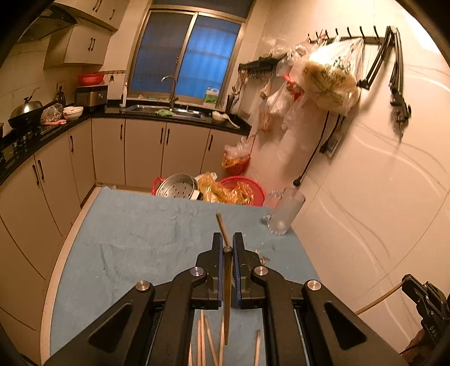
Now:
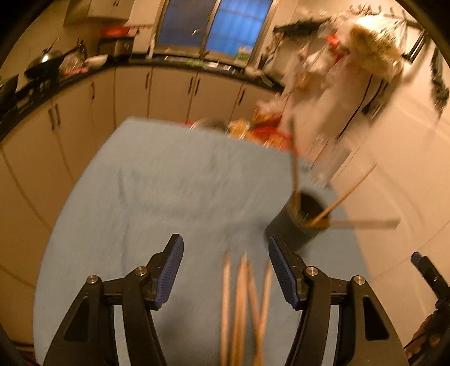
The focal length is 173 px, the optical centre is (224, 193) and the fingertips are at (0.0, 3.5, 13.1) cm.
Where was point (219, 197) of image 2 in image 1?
[181, 263]
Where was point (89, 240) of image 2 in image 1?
[86, 301]
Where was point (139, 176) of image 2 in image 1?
[117, 249]
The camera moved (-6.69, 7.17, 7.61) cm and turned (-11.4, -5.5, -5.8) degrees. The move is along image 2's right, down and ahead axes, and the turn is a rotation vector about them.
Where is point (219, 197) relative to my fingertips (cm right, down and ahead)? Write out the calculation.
In image 1: (181, 263)
Lens distortion: too large to triangulate
Estimated depth ≈ 33.8 cm
Right of the camera = (x − centre x) × depth ÷ focal length = (219 − 224) × 33.8 ÷ 173 = -1.0 cm
Down from the camera = (y − centre y) × depth ÷ focal length = (197 − 193) × 33.8 ÷ 173 = 0.8 cm
Offset = (right, down, depth) − fingertips = (-1.0, 0.8, 33.8) − (0.0, 3.5, 13.1) = (-1.0, -2.7, 20.7) cm
Between the fingers? no
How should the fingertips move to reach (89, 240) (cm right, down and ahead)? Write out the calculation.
In image 1: (86, 301)
Lens distortion: too large to triangulate
Estimated depth ≈ 19.9 cm
Right of the camera ≈ -21.0 cm
Down from the camera ≈ 7.3 cm
Offset = (right, down, depth) − fingertips = (-21.0, 7.3, 19.9) − (0.0, 3.5, 13.1) = (-21.0, 3.8, 6.8) cm
Between the fingers? no
